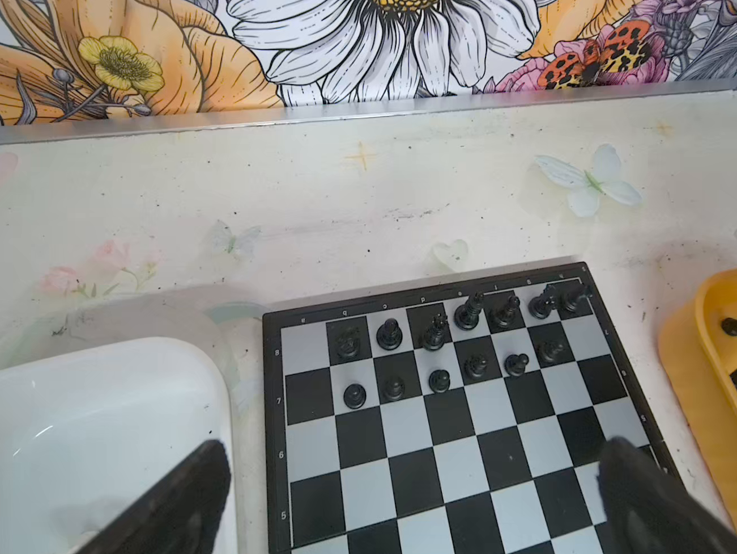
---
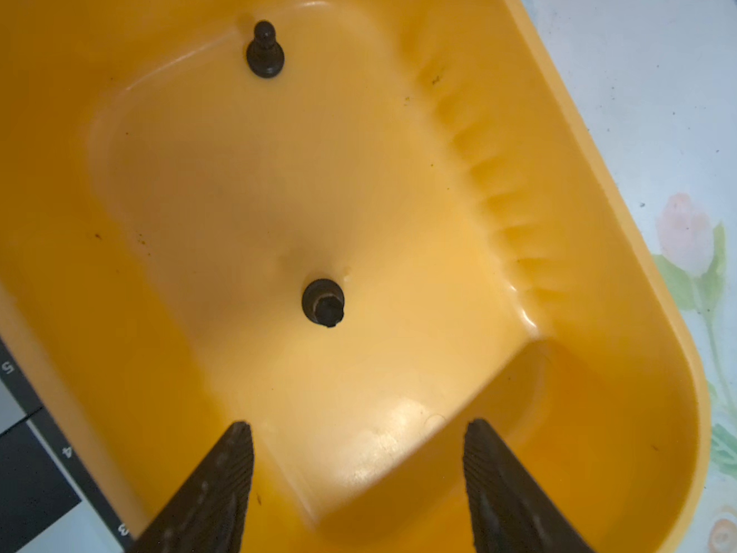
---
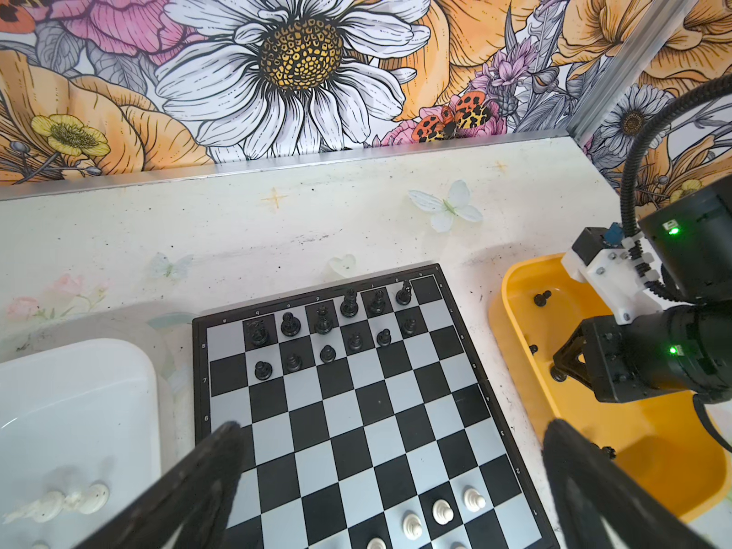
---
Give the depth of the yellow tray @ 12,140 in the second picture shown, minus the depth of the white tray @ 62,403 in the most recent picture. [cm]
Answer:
-16.1 centimetres
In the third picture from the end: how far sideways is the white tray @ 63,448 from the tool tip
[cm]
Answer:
22.8 centimetres left
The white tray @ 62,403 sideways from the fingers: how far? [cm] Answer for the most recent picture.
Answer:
29.1 centimetres left
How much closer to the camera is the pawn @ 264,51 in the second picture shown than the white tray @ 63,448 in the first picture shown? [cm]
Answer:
9.6 centimetres
